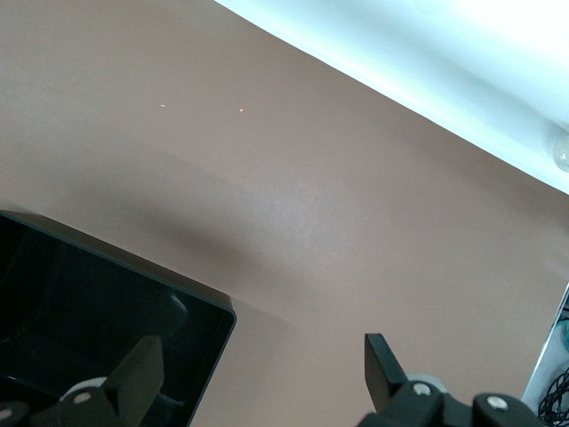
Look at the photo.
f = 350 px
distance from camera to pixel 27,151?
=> approx. 477 millimeters
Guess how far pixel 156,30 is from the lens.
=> approx. 500 millimeters
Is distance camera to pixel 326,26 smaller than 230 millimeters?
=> nope
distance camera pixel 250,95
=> approx. 514 millimeters
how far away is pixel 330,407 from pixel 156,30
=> approx. 621 millimeters
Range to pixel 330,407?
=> approx. 522 millimeters
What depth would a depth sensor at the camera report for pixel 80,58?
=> approx. 487 millimeters
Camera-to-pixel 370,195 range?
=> approx. 533 millimeters
